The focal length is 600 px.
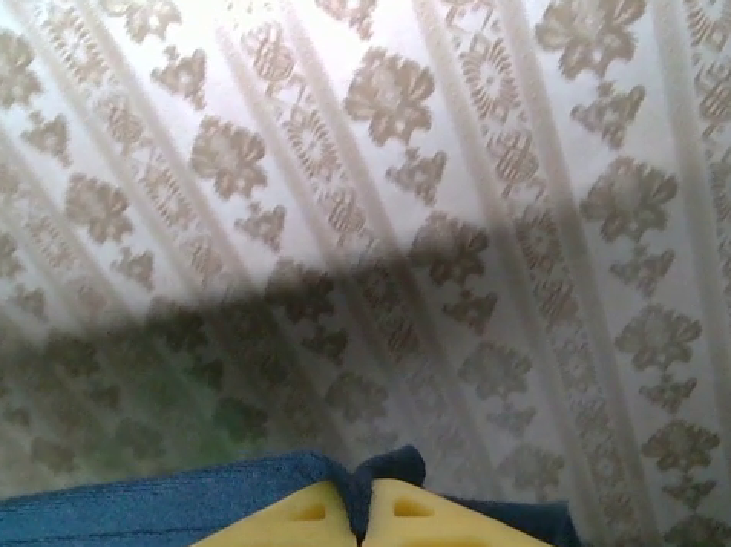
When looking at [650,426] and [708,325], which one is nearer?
[708,325]

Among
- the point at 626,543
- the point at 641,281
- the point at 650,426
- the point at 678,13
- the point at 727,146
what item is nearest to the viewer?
the point at 678,13

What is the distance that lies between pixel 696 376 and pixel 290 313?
364 mm

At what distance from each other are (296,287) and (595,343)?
0.267m

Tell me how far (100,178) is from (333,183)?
206 millimetres

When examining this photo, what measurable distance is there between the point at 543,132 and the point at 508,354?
207mm

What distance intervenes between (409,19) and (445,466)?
44.3 cm

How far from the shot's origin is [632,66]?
15.81 inches

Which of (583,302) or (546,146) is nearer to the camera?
(546,146)

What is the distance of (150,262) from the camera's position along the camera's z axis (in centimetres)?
55.1

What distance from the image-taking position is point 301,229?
1.663ft

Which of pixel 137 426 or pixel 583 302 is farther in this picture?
pixel 137 426

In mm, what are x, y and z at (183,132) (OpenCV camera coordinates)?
(-146, -113, 476)

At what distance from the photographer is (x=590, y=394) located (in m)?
0.552

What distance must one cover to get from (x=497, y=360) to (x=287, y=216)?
230 millimetres

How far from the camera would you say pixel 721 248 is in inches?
18.10

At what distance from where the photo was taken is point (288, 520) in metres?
0.076

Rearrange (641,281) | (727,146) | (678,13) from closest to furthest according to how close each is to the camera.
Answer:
(678,13) < (727,146) < (641,281)

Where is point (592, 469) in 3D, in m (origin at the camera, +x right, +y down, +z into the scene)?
(0.228, 0.197, 0.601)

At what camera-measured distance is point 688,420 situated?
0.551 meters

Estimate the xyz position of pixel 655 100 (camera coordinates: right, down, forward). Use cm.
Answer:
(19.7, -11.8, 41.1)

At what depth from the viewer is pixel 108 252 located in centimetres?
55.2

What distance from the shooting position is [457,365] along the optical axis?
55.8 cm
